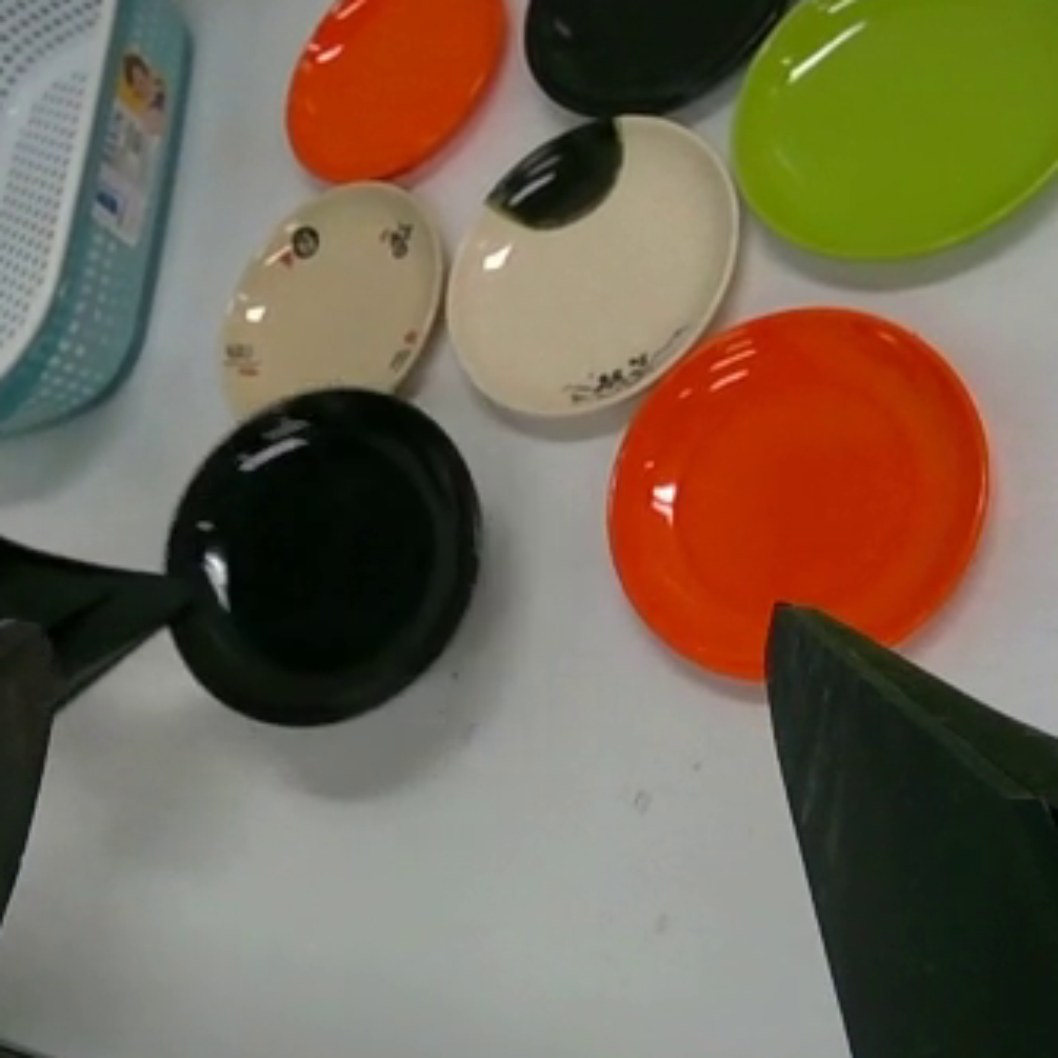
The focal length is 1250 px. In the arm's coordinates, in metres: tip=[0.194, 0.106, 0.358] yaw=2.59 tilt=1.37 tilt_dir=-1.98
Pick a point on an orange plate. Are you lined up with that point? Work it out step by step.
Orange plate: at (806, 462)
Going straight down, the gripper lands at: (1030, 906)
Gap right in the image ≈ -0.047 m
Gap up in the image ≈ 0.166 m
Image right, in the arm's axes = (cos(yaw), sin(yaw)) = (cos(2.59), sin(2.59)) = (-0.852, 0.524)
Image up, in the arm's axes = (-sin(yaw), cos(yaw)) = (-0.524, -0.852)
Move = gap right * image right + gap up * image up = -0.047 * (-0.852, 0.524) + 0.166 * (-0.524, -0.852) = (-0.047, -0.166) m
Target = tip + move = (0.194, 0.106) + (-0.047, -0.166) = (0.147, -0.060) m
Length of the move = sqrt((-0.047)^2 + (-0.166)^2) = 0.173 m
Lined up (within 0.02 m)? 0.173 >= 0.02, so no
